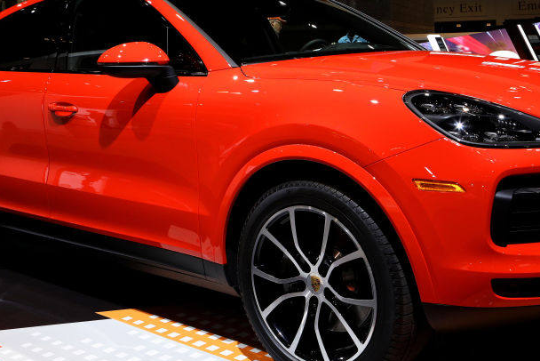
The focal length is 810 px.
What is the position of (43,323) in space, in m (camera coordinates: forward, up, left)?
(3.36, -0.59, 0.94)

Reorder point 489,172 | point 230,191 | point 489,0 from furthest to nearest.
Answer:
point 489,0, point 230,191, point 489,172

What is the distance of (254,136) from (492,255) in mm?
859

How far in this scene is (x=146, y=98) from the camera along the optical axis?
298 cm

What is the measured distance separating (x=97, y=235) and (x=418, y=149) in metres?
1.57

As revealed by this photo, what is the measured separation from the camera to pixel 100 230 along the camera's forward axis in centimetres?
325

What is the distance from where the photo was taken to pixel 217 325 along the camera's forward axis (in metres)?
3.27

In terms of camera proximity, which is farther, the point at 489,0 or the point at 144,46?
the point at 489,0

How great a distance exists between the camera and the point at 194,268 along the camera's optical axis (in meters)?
2.90

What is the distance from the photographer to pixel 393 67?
263 centimetres

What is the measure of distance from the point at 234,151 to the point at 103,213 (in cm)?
80

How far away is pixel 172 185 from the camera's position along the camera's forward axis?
2.90 m

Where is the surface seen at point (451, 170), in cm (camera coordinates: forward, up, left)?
(215, 3, -49)

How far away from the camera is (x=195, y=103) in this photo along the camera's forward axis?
110 inches

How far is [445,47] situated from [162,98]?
6.72 metres

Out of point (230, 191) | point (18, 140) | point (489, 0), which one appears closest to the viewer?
point (230, 191)

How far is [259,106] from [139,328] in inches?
46.0

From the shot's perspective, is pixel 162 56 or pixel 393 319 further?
pixel 162 56

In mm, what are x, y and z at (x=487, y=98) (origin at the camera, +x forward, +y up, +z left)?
(2315, 236, -625)

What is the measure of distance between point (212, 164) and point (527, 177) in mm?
1066

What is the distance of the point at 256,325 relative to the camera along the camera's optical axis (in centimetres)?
271

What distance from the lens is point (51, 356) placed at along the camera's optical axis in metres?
2.97
